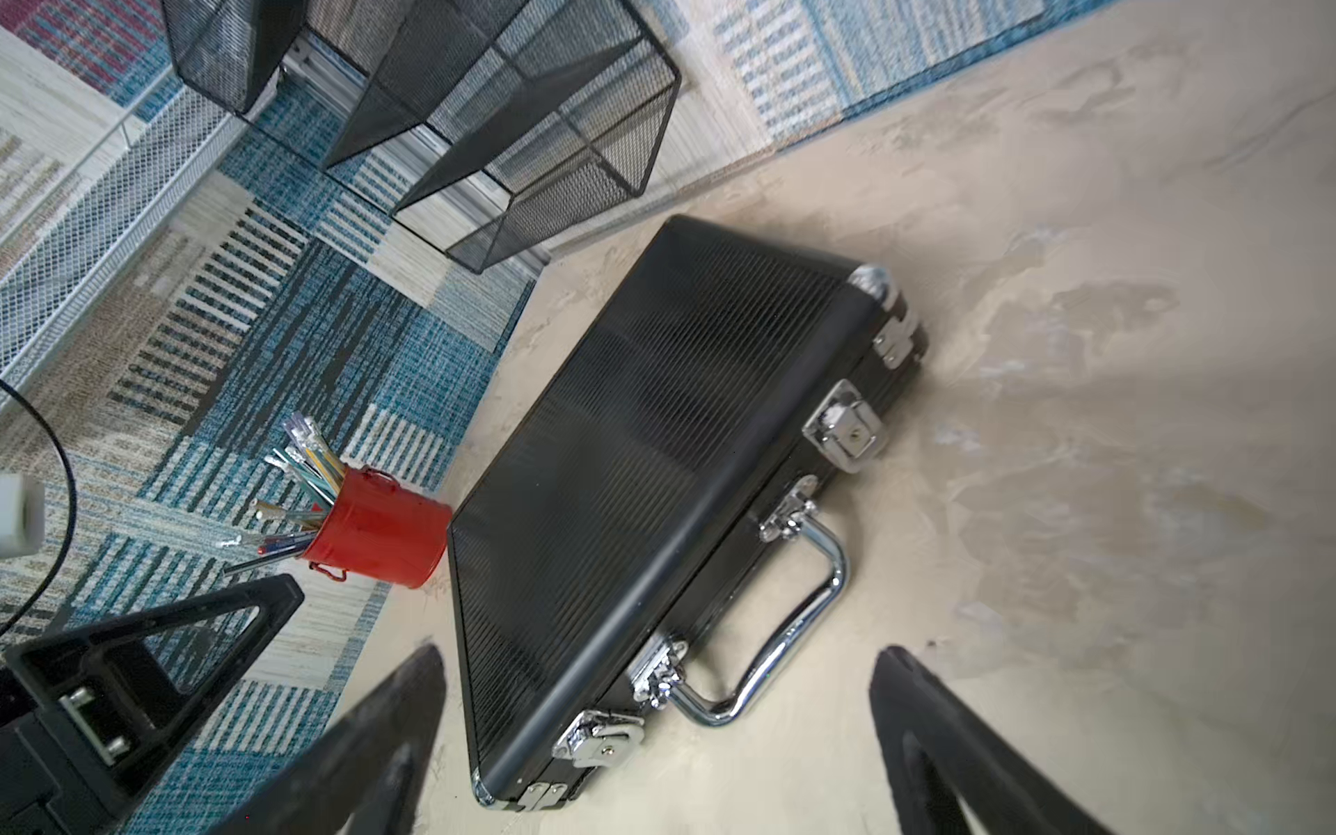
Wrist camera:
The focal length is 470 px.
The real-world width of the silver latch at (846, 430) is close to 28 millimetres.
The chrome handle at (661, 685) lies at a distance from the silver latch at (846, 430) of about 139 millimetres.
